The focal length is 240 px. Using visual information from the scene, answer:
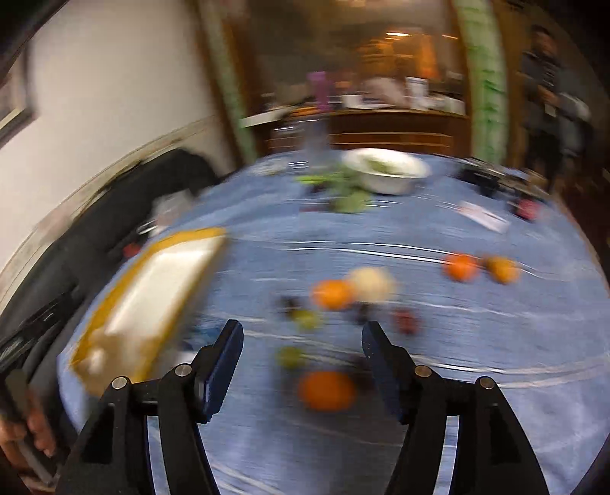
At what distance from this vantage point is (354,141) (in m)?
1.012

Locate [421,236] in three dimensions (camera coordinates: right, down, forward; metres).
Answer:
(0.172, -0.037, 0.304)

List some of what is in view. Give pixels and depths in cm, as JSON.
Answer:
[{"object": "blue tablecloth", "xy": [496, 335], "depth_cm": 16.9}, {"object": "small green fruit", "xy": [291, 357], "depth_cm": 19.9}, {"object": "big orange", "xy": [326, 390], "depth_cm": 16.1}]

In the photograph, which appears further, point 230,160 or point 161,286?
point 230,160

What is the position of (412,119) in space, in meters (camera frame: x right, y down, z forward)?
(0.500, -0.647, 0.824)

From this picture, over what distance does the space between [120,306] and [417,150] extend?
1209 mm

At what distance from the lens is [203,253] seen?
0.361 meters

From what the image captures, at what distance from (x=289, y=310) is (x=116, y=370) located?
0.263 metres

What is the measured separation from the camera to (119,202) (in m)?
0.876

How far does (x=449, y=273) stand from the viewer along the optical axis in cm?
23.4

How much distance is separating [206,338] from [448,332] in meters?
0.264

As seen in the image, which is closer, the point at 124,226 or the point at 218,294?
the point at 218,294

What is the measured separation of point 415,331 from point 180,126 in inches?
68.88

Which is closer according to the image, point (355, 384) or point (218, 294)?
point (355, 384)

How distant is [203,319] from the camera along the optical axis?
0.271 metres

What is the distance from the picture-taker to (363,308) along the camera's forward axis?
8.72 inches

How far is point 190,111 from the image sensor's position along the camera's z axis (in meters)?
1.292

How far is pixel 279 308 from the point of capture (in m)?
0.263
